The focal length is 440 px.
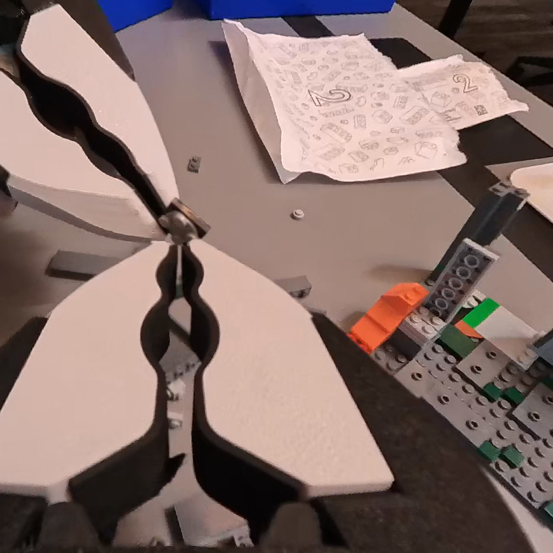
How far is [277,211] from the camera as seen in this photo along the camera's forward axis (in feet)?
1.105

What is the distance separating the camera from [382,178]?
39.1 centimetres

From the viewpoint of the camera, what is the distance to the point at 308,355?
0.089 metres

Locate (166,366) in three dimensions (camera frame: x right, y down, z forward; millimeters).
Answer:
(-60, 48, 228)

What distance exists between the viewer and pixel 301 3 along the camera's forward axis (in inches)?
23.15

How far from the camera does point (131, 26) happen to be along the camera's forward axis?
19.62 inches

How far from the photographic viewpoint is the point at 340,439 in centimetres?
7.4

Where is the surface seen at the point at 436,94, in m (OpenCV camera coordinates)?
(0.145, -0.175, 0.473)

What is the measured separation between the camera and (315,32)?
1.886 feet

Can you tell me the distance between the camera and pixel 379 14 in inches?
25.72

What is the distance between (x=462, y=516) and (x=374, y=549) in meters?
0.014

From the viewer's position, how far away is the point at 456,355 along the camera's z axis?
28.0 centimetres

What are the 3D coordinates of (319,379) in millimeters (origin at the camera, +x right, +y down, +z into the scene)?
(7, 19, 84)
